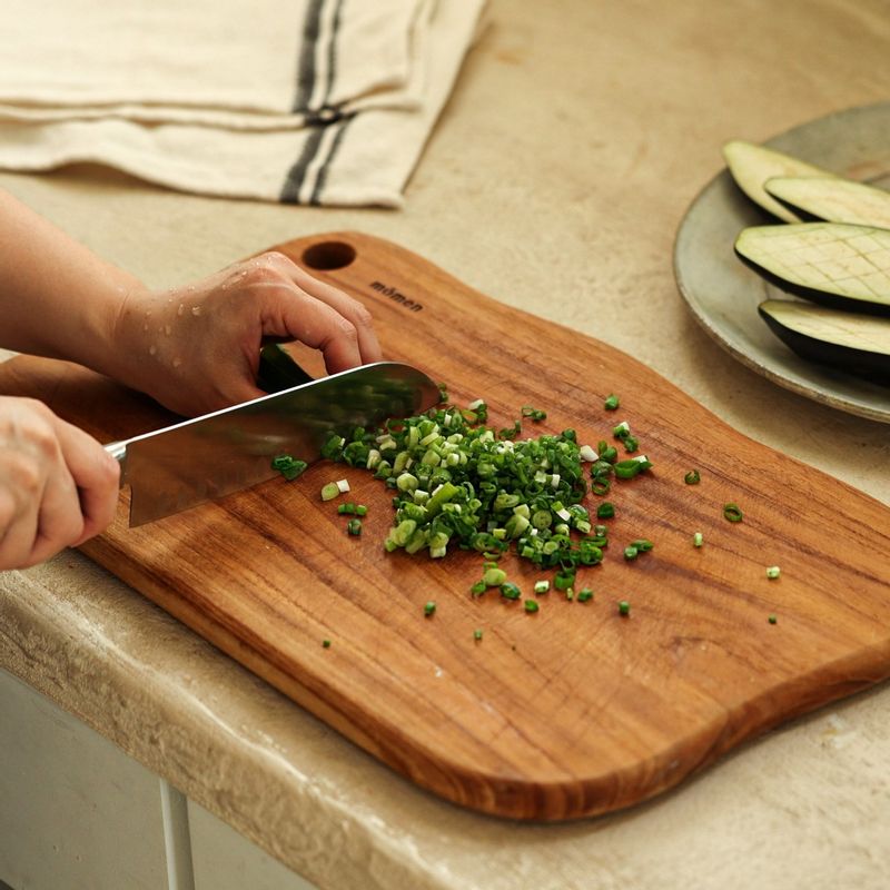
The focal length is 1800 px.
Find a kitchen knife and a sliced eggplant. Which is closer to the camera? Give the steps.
Kitchen knife: at (263, 435), depth ≈ 94.2 cm
Sliced eggplant: at (762, 170), depth ≈ 117.7 cm
Comparison: 94.2 < 117.7
Closer to the camera: kitchen knife
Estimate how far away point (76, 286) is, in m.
1.002
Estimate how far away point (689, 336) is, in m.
1.128
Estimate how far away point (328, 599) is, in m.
0.896
